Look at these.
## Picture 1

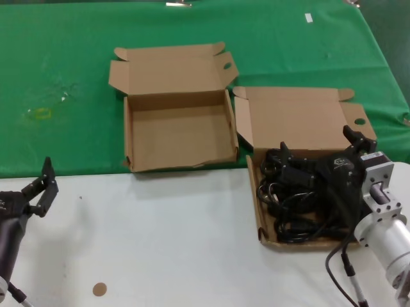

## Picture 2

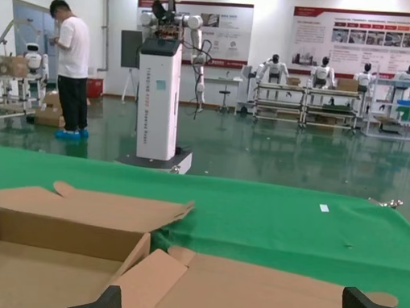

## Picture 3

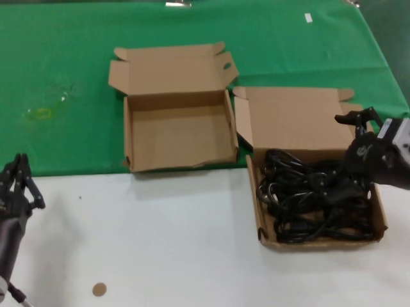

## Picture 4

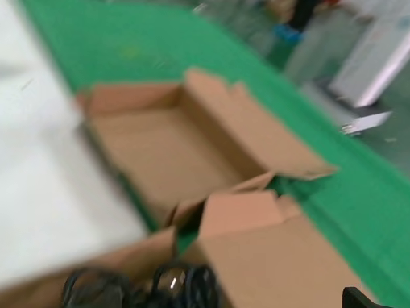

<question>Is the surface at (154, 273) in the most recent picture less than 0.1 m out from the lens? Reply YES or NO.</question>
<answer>NO</answer>
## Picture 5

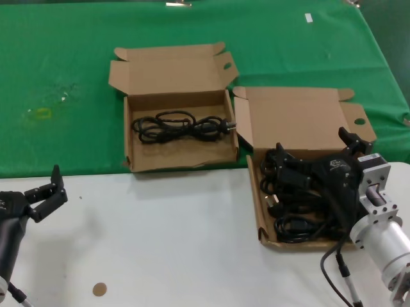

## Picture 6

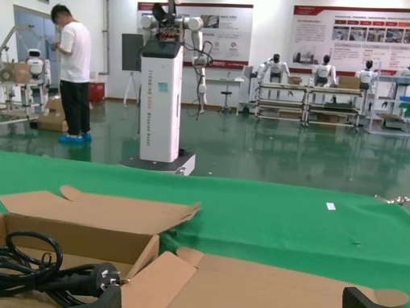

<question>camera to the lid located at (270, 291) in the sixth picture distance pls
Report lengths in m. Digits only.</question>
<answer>0.40</answer>
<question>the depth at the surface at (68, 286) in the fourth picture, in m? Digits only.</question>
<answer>0.26</answer>
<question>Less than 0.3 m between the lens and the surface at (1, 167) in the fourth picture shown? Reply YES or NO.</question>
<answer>NO</answer>
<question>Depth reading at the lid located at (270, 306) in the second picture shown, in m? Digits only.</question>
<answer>0.38</answer>
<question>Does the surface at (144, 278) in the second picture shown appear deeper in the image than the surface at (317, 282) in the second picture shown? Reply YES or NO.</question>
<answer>NO</answer>
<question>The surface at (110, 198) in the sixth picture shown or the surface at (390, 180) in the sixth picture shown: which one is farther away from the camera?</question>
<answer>surface at (390, 180) in the sixth picture shown</answer>
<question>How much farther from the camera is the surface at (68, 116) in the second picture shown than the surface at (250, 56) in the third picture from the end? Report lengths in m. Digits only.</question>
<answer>3.17</answer>
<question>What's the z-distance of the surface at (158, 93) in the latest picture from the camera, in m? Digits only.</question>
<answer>2.55</answer>
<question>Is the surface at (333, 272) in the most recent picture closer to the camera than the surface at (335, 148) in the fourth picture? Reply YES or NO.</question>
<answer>YES</answer>
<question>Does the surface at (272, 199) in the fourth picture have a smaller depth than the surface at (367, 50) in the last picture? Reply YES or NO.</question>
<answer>YES</answer>
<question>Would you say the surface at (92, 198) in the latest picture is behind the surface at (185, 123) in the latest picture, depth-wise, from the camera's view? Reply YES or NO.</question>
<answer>NO</answer>
